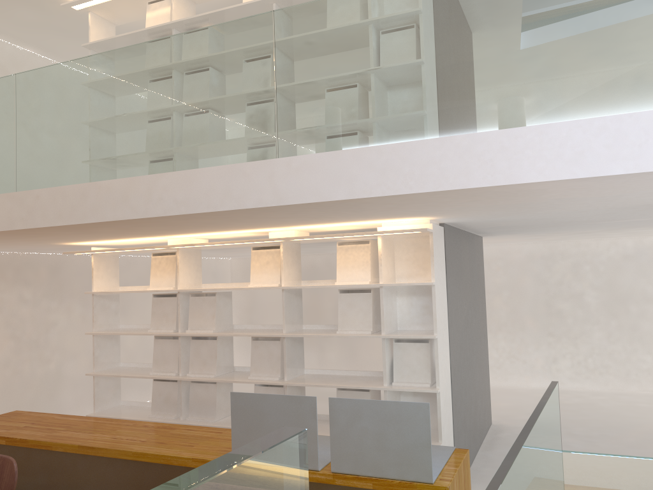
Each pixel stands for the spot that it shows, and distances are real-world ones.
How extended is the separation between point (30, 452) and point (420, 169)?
9.03ft

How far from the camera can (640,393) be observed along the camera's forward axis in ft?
21.5

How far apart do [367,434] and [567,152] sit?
1.42 meters

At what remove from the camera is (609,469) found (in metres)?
2.17

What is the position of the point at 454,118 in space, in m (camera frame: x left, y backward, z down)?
(-0.55, -2.43, -0.54)

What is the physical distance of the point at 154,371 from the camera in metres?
4.43

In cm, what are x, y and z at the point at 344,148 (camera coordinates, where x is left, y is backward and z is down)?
(-8, -262, -45)

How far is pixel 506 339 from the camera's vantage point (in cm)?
730

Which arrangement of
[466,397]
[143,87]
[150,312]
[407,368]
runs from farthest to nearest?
[150,312]
[466,397]
[407,368]
[143,87]

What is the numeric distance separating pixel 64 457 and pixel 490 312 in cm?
556

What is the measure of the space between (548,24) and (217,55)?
159cm

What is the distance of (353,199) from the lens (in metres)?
2.50

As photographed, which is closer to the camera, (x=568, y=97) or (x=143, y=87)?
(x=568, y=97)

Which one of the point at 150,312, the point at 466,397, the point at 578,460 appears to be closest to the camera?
the point at 578,460

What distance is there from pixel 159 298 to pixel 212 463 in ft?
14.0

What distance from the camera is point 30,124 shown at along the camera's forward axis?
11.3ft

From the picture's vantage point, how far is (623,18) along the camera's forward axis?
2185mm

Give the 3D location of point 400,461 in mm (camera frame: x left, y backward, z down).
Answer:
(-316, -2406, 921)

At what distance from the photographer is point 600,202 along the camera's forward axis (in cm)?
296

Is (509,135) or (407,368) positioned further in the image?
(407,368)

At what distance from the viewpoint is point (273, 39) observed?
279 cm

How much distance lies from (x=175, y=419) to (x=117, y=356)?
3.10ft

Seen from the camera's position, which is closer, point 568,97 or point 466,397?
point 568,97
